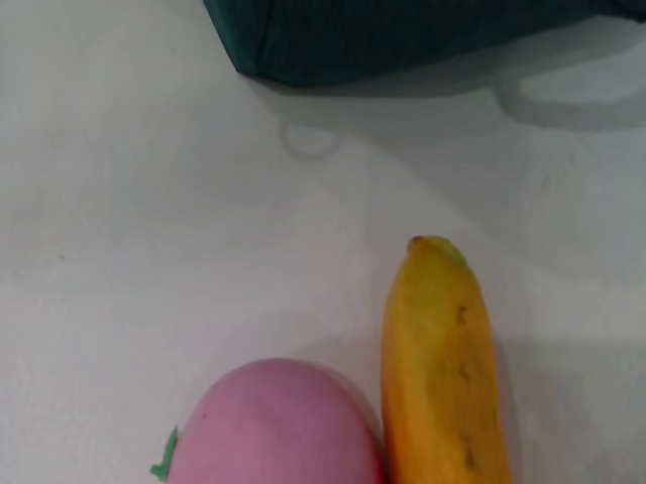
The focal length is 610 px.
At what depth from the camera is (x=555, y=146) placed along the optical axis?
0.894ft

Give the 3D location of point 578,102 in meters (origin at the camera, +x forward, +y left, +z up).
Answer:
(0.283, -0.114, 0.065)

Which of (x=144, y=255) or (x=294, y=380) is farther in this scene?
(x=144, y=255)

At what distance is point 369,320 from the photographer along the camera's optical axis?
23.4cm

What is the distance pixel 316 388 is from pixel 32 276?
0.399 ft

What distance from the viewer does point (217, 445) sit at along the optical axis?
0.17 metres

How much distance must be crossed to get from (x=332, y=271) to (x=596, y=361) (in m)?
0.10

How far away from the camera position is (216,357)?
0.22m

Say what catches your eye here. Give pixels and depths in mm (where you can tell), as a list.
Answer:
- banana (443,363): 186 mm
- bag (404,30)

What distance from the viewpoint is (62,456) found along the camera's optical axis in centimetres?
20.8

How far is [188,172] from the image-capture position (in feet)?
0.83

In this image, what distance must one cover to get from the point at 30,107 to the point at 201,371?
13.6cm

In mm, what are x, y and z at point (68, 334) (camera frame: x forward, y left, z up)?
(224, 95, -33)

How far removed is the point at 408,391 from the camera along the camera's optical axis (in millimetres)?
186

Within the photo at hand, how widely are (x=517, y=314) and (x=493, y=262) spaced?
2.3cm

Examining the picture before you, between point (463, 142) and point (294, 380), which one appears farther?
point (463, 142)

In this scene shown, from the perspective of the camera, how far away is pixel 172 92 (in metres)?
0.27
